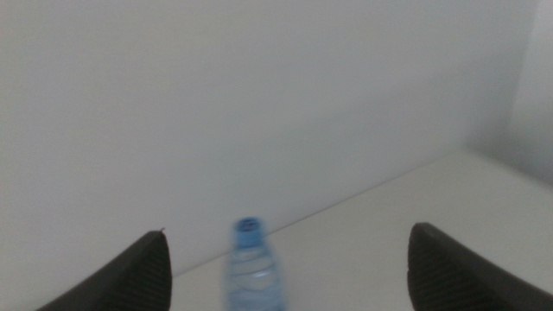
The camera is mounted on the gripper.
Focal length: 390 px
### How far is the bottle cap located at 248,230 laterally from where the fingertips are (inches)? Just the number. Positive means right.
-1.3

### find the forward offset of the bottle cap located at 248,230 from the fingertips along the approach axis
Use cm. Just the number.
22.9

